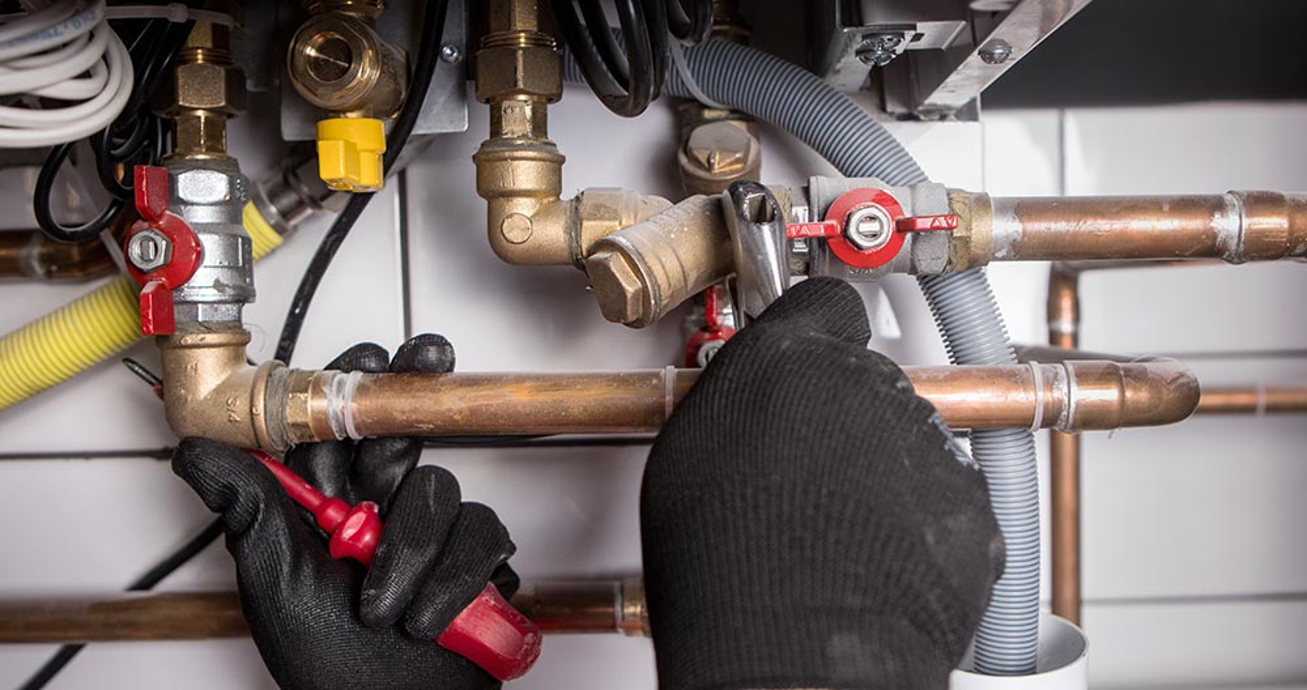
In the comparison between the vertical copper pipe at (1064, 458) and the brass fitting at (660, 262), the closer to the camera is the brass fitting.
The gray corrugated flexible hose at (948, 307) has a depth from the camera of 485mm.
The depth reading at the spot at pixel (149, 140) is 495mm.
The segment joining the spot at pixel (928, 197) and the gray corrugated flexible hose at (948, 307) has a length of 59mm.
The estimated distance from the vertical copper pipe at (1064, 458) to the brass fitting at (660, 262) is 265mm.
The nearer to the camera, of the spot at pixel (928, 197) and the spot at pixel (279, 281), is the spot at pixel (928, 197).
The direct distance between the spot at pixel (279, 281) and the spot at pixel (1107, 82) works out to 398mm.
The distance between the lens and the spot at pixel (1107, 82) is 564mm.
